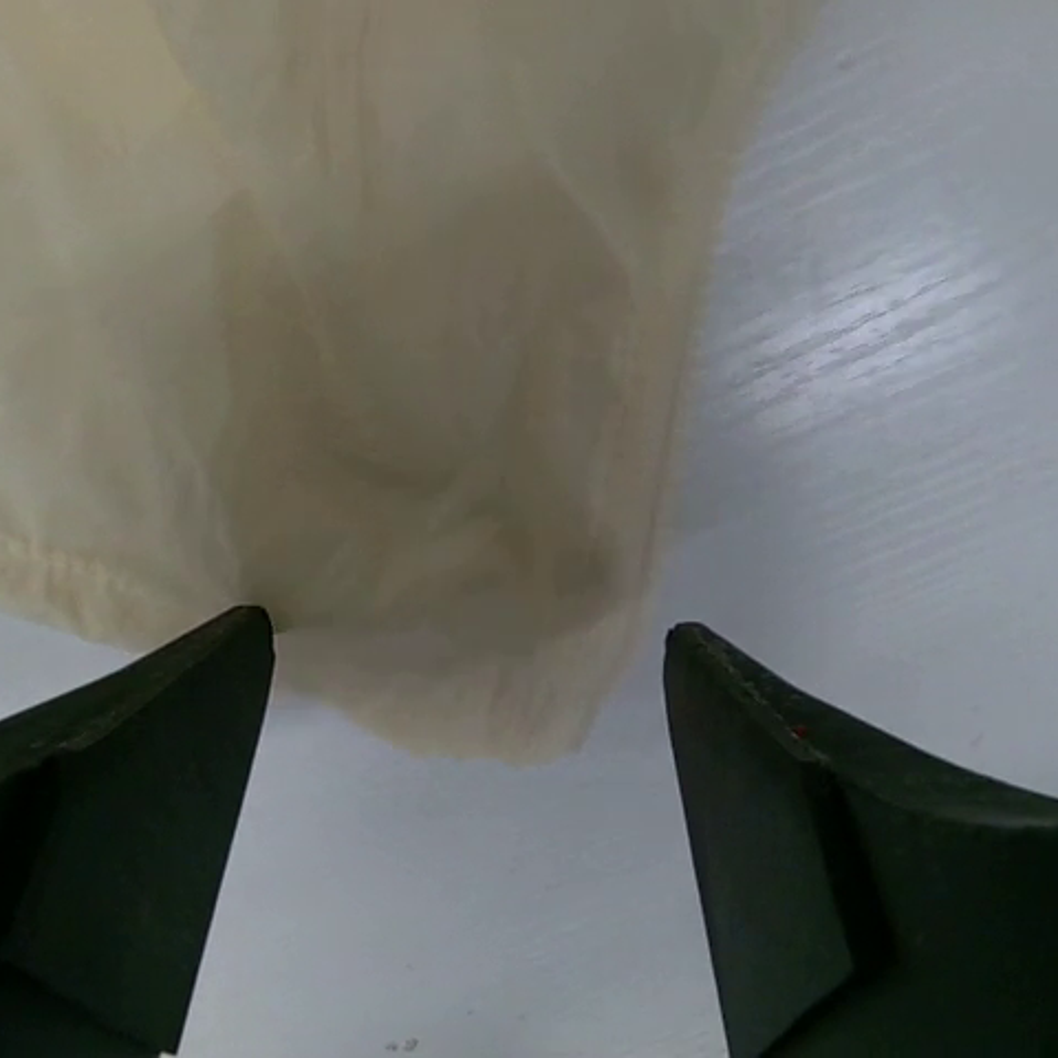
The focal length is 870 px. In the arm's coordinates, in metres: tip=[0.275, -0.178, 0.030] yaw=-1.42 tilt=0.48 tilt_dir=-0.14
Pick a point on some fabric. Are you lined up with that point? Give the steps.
Fabric: pixel (201, 307)
Going straight down, the gripper lands at: (452, 584)
Gap right in the picture ≈ -0.039 m
Gap up in the picture ≈ 0.054 m
Picture right, in the arm's axes = (cos(yaw), sin(yaw)) = (cos(-1.42), sin(-1.42)) = (0.150, -0.989)
Picture up, in the arm's axes = (-sin(yaw), cos(yaw)) = (0.989, 0.150)
Move = gap right * picture right + gap up * picture up = -0.039 * (0.150, -0.989) + 0.054 * (0.989, 0.150) = (0.048, 0.047) m
Goal = tip + move = (0.275, -0.178) + (0.048, 0.047) = (0.323, -0.131) m
Distance to move = sqrt(0.048^2 + 0.047^2) = 0.067 m
Lined up (within 0.02 m)? 0.067 >= 0.02, so no
